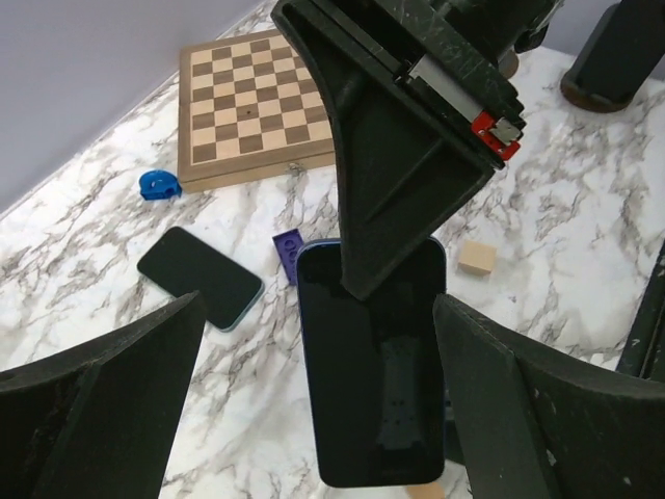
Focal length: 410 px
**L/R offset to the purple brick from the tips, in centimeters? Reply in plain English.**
For the fingers to line up with the purple brick, the hand should shift 5cm to the left.

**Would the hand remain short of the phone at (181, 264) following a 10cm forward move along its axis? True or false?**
true

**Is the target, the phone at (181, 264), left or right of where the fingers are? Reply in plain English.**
With respect to the fingers, the phone at (181, 264) is located on the left.

